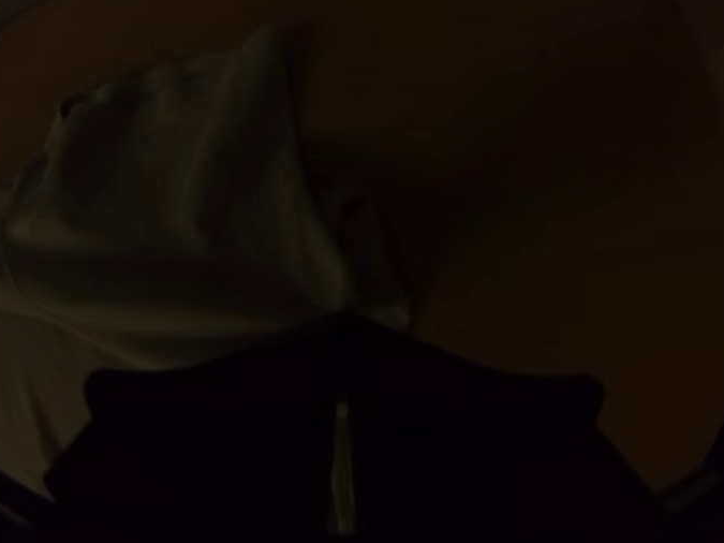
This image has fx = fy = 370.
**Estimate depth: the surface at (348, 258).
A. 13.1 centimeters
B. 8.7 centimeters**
A. 13.1 centimeters

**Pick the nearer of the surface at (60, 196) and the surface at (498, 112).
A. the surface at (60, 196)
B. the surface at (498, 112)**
A. the surface at (60, 196)

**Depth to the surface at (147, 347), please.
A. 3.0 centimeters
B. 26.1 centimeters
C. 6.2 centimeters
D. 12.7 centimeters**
D. 12.7 centimeters

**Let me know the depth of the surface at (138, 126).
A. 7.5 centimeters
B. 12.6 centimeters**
B. 12.6 centimeters

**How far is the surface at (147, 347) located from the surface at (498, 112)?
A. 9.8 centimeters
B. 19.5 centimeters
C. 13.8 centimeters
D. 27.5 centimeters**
B. 19.5 centimeters

